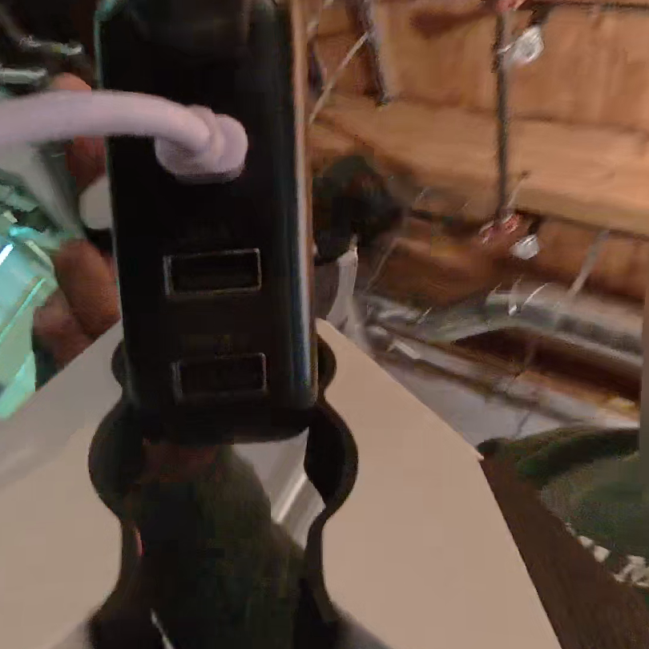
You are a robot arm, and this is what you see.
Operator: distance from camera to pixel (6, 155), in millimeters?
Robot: 3874 mm.
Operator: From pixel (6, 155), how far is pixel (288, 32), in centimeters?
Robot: 439.0 cm.
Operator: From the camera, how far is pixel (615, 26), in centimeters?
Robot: 261.0 cm.
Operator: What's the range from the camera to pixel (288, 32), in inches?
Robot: 3.6 in.
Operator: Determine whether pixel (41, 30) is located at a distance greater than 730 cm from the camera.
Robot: No.
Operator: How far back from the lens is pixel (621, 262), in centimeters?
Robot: 363.1 cm.
